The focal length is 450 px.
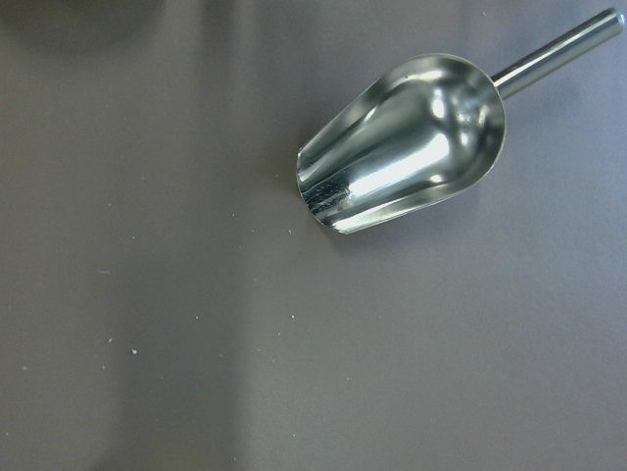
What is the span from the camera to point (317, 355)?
0.335 m

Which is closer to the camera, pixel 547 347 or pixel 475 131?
pixel 475 131

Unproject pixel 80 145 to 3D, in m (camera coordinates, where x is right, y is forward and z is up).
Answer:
(-0.173, 0.335, 0.065)

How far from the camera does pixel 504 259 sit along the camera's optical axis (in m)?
0.343

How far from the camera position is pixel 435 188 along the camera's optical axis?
1.042ft

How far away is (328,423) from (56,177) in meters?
0.270

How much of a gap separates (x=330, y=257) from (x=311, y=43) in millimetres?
163

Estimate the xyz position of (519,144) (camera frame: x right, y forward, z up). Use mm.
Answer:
(157, 346, 68)

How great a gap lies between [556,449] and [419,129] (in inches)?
10.23

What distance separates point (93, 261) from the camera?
0.332 metres

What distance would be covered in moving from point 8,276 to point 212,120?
187mm

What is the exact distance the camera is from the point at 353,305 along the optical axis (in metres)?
0.337

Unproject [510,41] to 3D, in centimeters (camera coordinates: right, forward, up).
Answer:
(15.2, 35.0, 14.9)

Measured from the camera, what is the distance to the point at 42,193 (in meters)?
0.333

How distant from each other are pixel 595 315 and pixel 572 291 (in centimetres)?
2.5

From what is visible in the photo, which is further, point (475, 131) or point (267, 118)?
point (267, 118)

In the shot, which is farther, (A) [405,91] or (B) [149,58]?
(B) [149,58]

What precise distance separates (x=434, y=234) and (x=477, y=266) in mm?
41

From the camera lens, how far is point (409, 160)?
0.320m

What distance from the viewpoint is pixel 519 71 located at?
11.73 inches

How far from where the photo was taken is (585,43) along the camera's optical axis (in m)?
0.293
